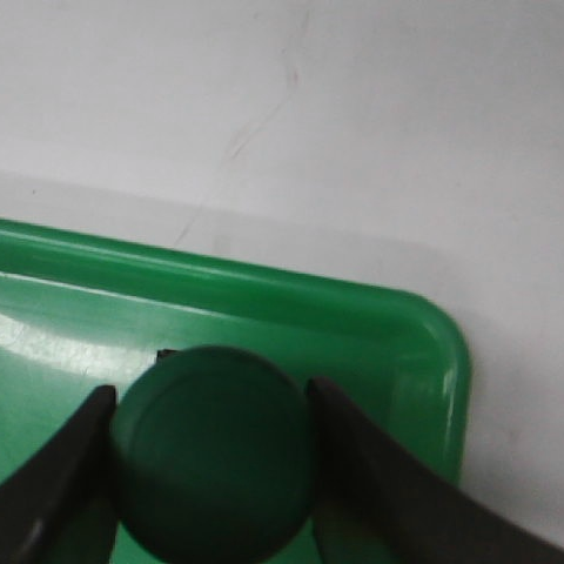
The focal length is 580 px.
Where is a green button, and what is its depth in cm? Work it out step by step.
Pixel: (213, 435)
Opposite edges: (114, 455), (314, 455)
Size in pixels = 314 - 114 = 200 px
Physical size ~ 3.3 cm
Depth = focal length * physical size / size in pixels = 580 * 3.3 / 200 = 9.6 cm
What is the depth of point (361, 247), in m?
0.251
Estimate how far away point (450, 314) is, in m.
0.246
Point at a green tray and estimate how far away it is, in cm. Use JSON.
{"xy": [382, 341], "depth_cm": 23.9}
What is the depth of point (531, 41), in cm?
26.2
